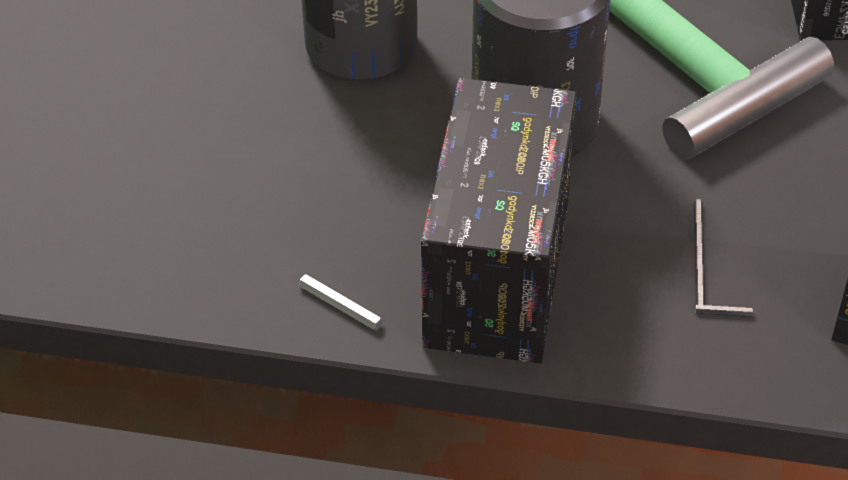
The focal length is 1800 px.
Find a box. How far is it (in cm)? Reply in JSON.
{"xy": [497, 220], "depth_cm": 87.9}
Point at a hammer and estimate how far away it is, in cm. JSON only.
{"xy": [721, 76], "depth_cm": 103.6}
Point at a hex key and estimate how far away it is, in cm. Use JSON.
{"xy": [700, 272], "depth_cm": 96.3}
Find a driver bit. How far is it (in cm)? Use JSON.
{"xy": [340, 302], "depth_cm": 94.8}
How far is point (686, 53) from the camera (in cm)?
105.2
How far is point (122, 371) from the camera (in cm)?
177.1
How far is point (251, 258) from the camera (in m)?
0.98
